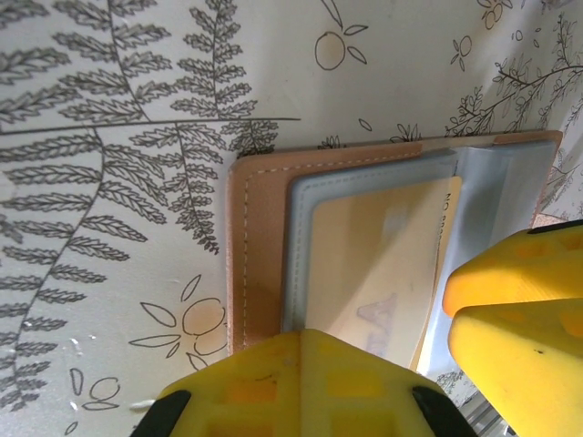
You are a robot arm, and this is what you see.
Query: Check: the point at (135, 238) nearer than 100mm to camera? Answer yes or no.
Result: yes
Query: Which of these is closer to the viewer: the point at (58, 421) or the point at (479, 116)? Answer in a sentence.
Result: The point at (58, 421) is closest.
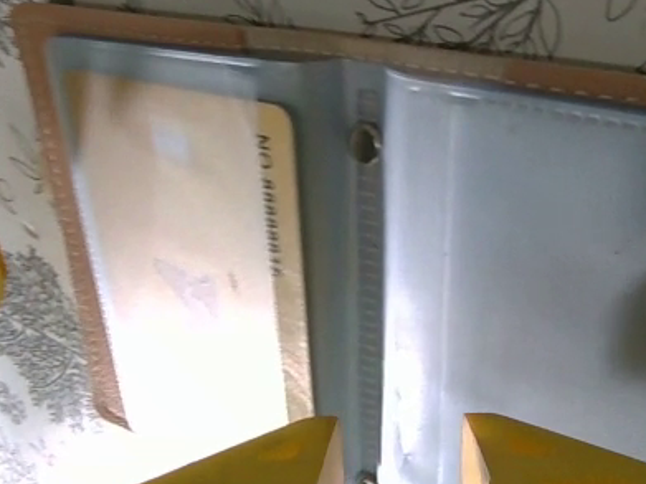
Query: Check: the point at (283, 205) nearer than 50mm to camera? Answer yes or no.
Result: no
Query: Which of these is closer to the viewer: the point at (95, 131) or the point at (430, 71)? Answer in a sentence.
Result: The point at (430, 71) is closest.
